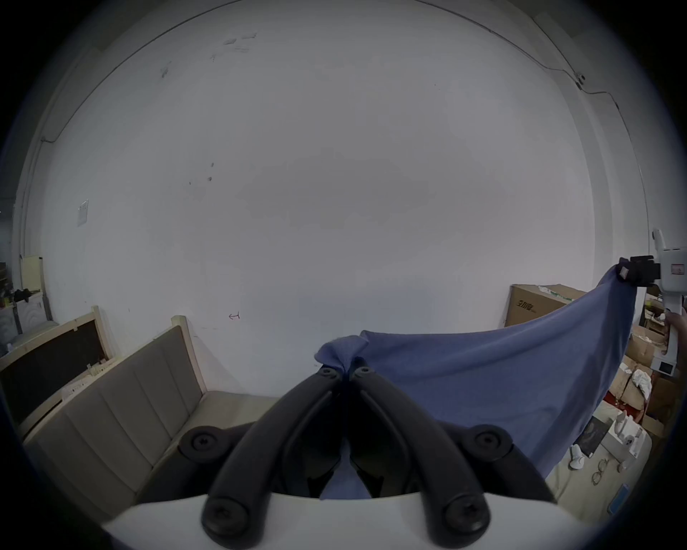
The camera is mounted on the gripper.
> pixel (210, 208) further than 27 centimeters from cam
Yep.
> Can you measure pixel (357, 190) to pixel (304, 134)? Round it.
30 centimeters.
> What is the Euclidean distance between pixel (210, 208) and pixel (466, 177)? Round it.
102 centimeters.
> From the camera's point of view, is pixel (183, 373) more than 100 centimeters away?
Nope.
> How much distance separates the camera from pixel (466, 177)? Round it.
68 centimeters.
